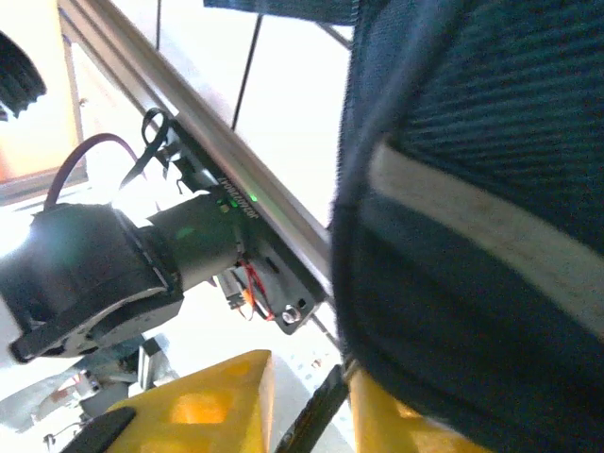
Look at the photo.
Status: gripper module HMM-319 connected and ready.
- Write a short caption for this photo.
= Dark ribbed fabric with a pale strip hangs close to the camera, beside a metal bar and black equipment, with yellow gripper fingers below.
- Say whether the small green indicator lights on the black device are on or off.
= on
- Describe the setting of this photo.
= a brightly lit indoor space with robotic equipment
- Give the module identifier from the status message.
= HMM-319
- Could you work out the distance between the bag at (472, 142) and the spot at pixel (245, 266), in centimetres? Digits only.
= 24.0
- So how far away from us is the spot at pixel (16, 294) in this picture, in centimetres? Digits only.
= 19.7
